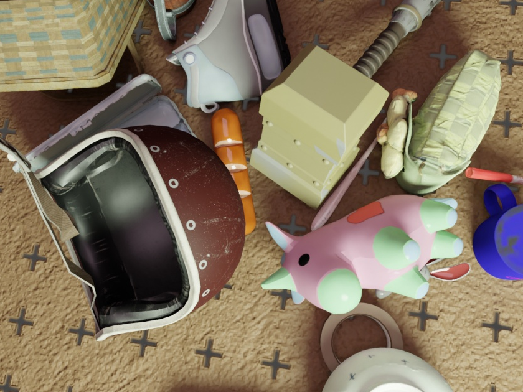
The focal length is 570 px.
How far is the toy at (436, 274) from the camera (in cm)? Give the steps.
Edges: (375, 291), (469, 267)
Real size ≈ 11.6 cm
Size in pixels = √((469 − 375)² + (291 − 267)²) = 97 px
Distance from the camera = focal length × real size ÷ size in pixels = 570 × 11.6 ÷ 97 = 68.2 cm
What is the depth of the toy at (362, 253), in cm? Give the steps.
Edges: (261, 283), (462, 243)
Real size ≈ 23.6 cm
Size in pixels = √((462 − 261)² + (283 − 243)²) = 205 px
Distance from the camera = focal length × real size ÷ size in pixels = 570 × 23.6 ÷ 205 = 65.6 cm
